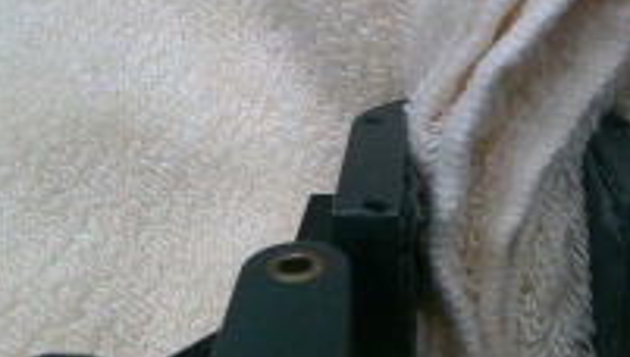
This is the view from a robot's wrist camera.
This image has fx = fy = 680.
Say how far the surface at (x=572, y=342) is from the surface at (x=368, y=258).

1.1 inches

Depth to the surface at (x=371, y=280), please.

2.9 inches

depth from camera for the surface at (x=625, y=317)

2.9 inches

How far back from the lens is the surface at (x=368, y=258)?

2.9 inches

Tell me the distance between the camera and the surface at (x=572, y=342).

3.1 inches

